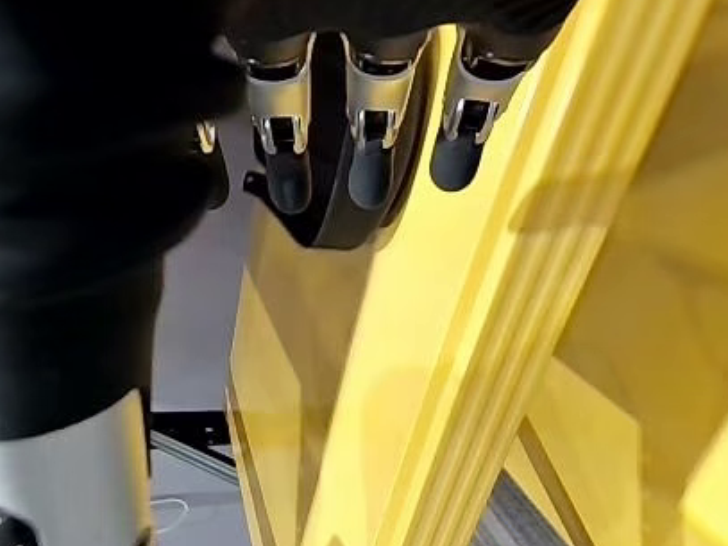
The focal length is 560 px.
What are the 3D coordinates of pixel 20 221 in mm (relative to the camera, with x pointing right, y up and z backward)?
(-31, 5, -51)

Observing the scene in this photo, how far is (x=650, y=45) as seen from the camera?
0.21 meters

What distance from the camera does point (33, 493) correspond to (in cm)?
7.0

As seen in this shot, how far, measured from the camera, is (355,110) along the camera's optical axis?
157mm

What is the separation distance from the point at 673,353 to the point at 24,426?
605 millimetres

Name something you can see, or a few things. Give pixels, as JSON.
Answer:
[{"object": "yellow shelf boards", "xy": [523, 380]}]

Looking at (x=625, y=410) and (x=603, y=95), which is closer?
(x=603, y=95)

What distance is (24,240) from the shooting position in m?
0.05

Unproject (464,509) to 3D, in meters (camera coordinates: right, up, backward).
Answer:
(0.049, -0.115, -0.271)

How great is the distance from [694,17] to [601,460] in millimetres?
529

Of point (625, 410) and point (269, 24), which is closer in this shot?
point (269, 24)

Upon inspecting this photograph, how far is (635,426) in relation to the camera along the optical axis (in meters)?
0.59

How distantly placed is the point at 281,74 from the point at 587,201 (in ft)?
0.45

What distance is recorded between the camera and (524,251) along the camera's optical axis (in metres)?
0.22

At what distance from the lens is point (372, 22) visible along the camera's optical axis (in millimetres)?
81

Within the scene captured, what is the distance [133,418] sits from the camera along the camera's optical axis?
0.07 metres

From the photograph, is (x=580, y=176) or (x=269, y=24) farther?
(x=580, y=176)

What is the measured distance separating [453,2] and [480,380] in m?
0.19
